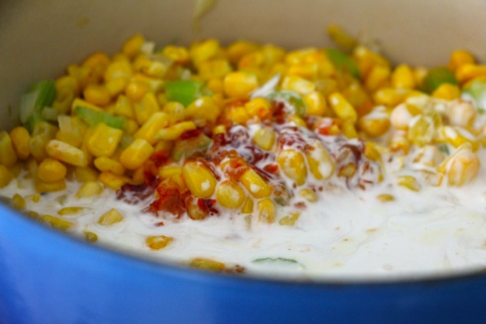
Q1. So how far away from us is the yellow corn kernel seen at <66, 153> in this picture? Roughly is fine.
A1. 23 cm.

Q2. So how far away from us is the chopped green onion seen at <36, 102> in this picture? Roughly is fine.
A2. 24 cm.

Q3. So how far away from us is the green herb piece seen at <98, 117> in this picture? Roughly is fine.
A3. 24 cm.

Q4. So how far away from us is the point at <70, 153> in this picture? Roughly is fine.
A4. 23 cm.

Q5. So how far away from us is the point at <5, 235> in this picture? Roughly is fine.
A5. 18 cm.

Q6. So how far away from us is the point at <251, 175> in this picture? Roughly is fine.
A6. 22 cm.

